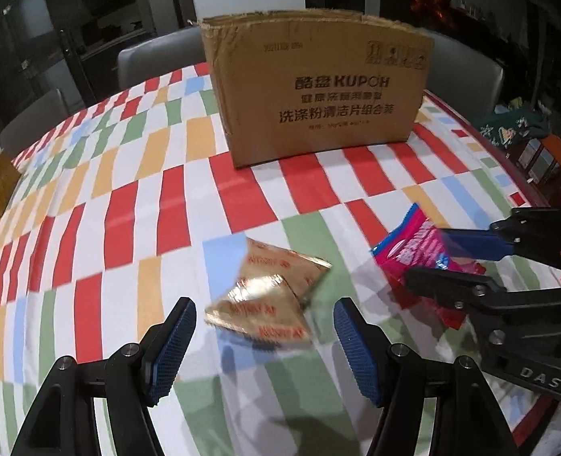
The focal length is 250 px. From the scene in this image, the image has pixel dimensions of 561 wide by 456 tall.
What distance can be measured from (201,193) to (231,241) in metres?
0.068

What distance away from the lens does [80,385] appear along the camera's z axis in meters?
0.050

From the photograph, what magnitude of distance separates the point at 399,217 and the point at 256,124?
15.9cm

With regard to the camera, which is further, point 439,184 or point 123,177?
point 123,177

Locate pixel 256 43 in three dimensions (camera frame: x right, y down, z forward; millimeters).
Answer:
(-16, -142, 151)

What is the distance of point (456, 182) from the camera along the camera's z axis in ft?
0.802

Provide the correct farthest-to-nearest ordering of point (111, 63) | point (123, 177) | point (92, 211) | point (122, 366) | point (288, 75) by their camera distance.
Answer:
point (111, 63) → point (123, 177) → point (92, 211) → point (288, 75) → point (122, 366)

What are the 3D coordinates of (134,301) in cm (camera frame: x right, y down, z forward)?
(-12.2, 6.0, 17.3)

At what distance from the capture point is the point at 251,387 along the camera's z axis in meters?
0.139

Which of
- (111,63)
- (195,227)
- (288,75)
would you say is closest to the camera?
(288,75)

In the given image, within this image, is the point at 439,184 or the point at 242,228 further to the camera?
the point at 439,184

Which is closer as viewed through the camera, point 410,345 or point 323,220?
point 410,345

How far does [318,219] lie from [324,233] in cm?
1.5

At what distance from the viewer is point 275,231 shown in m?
0.210

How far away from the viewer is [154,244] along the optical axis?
20.5 cm

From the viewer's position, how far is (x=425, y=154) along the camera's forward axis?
0.272 metres

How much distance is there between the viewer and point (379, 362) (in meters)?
0.070

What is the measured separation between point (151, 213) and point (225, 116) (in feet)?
0.397

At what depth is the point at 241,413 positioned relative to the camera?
0.128 m

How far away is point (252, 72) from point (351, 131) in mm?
129

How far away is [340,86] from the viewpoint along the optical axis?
7.92 inches

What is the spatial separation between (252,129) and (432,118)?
1.056 ft

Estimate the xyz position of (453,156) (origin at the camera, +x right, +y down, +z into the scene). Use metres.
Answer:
(0.243, -0.101, 0.273)
